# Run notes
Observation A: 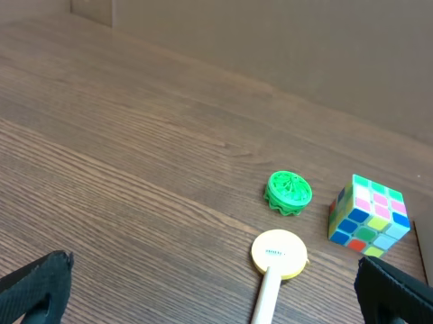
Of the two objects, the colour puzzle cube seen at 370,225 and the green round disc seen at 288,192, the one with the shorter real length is the green round disc.
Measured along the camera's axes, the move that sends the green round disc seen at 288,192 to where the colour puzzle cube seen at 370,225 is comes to 72 mm to the right, 28 mm down and 39 mm back.
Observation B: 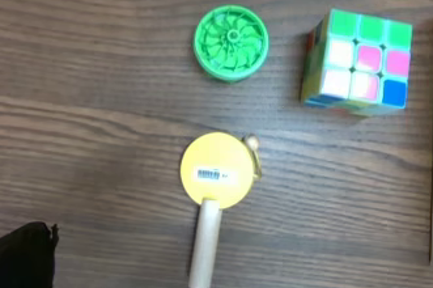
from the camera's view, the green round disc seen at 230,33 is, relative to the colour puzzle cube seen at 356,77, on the left.
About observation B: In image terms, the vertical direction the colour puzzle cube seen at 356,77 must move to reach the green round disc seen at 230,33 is up.
